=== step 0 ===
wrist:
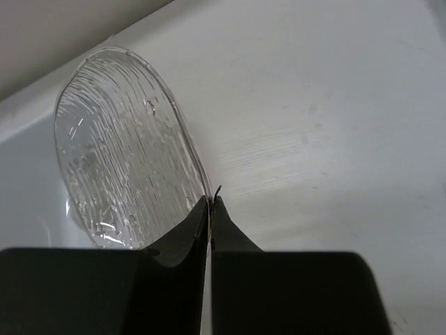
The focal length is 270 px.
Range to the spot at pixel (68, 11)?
about 49.9 centimetres
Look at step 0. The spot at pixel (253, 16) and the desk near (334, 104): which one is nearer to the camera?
the desk near (334, 104)
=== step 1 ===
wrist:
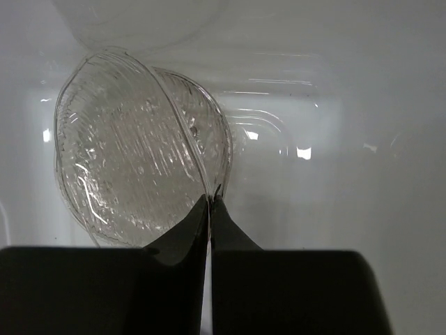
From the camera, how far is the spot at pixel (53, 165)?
about 23.5 centimetres
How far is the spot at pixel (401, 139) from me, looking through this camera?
about 18.7 centimetres
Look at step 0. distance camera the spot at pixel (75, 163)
about 21.6 centimetres
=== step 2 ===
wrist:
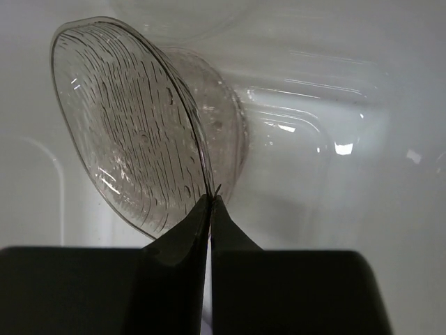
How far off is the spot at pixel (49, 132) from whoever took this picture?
about 30.9 centimetres
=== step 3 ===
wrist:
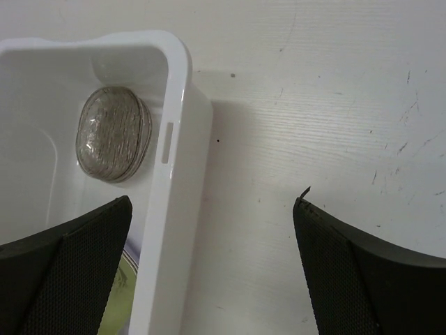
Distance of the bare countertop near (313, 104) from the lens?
about 34.5 centimetres
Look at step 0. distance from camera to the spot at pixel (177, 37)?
about 49.0 centimetres
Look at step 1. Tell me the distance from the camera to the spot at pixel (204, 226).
about 10.3 centimetres
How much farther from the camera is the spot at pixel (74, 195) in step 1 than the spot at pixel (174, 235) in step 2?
12.6 centimetres
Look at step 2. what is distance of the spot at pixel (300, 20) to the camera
about 19.6 centimetres
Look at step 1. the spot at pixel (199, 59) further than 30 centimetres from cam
nope
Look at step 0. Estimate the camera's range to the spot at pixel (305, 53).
about 39.1 centimetres
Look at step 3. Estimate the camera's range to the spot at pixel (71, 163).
about 47.9 centimetres
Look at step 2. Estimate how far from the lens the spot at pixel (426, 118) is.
about 18.2 centimetres
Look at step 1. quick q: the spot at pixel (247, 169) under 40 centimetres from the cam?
yep
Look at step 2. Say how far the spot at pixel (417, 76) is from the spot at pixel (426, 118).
about 2.9 centimetres
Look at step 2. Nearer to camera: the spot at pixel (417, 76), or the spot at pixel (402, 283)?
the spot at pixel (417, 76)
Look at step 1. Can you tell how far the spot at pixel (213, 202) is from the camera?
about 13.4 centimetres
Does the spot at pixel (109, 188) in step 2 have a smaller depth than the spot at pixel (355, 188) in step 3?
yep
